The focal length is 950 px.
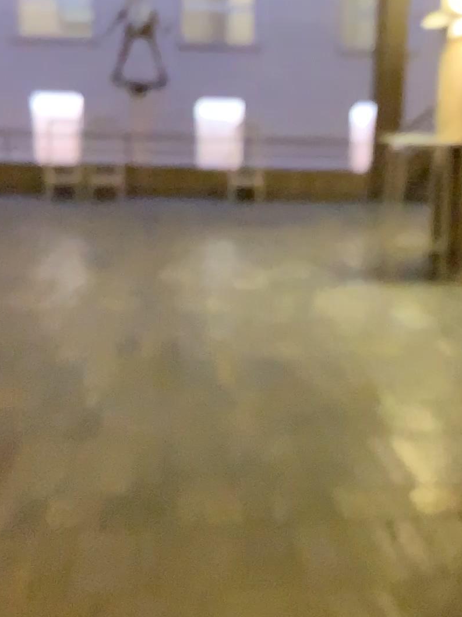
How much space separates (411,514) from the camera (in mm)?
3274

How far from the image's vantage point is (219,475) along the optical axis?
12.0 ft

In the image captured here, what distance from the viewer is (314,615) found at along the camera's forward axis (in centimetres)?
259

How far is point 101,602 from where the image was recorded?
267 cm

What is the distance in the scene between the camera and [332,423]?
14.1ft

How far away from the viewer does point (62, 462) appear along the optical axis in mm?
3768

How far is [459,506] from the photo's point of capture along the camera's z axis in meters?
3.35
